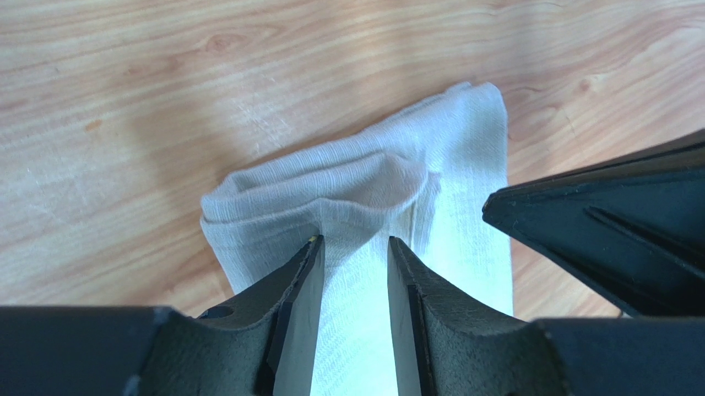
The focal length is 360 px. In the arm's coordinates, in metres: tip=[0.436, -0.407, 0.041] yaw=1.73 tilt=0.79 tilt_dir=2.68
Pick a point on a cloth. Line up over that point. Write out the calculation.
Cloth: at (400, 180)
Spot straight below the gripper: (346, 240)
Error right in the image ≈ 0.025 m
Error up in the image ≈ 0.024 m
Image right, in the arm's axes = (cos(yaw), sin(yaw)) = (cos(1.73), sin(1.73)) = (-0.159, 0.987)
Image up, in the arm's axes = (-sin(yaw), cos(yaw)) = (-0.987, -0.159)
Move = error right × image right + error up × image up = 0.025 × (-0.159, 0.987) + 0.024 × (-0.987, -0.159) = (-0.028, 0.021) m
New position = tip + move = (0.436, -0.407) + (-0.028, 0.021) = (0.408, -0.386) m
Distance to move = √((-0.028)² + 0.021²) = 0.035 m
Already lined up (within 0.02 m)? 0.035 ≥ 0.02, so no
